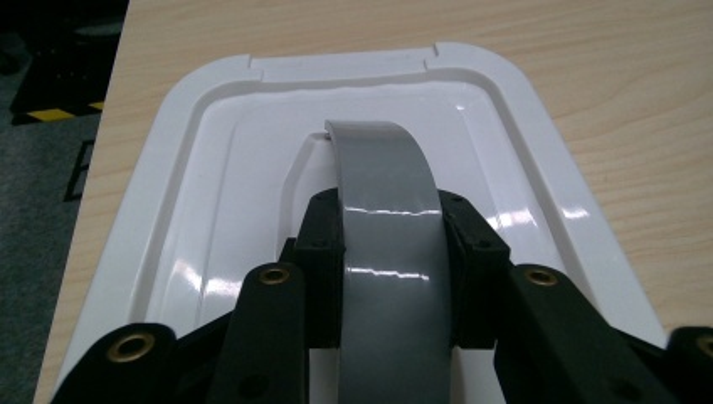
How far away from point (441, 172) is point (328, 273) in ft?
0.283

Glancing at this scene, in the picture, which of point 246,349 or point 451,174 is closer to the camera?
point 246,349

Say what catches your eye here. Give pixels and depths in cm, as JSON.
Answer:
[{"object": "flat white plastic container lid", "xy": [209, 169], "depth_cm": 15.1}]

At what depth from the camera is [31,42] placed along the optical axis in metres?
1.079

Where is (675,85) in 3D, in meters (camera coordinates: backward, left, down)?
(-0.181, -0.159, -0.059)

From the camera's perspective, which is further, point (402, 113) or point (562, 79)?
point (562, 79)

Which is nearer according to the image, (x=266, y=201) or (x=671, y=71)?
(x=266, y=201)

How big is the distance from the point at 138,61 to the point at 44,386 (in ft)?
0.535

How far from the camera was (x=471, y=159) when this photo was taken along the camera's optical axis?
14.9 cm

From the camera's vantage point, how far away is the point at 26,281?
787 millimetres

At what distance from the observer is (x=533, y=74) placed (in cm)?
18.7

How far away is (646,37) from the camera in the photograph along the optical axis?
0.665 ft

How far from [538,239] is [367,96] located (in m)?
0.096

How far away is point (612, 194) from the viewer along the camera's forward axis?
14.6cm

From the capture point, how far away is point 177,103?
167mm

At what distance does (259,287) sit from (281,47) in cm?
17.3

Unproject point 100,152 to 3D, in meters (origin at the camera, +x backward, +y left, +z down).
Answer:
(-0.165, 0.117, -0.023)

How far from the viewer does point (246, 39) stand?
8.21 inches
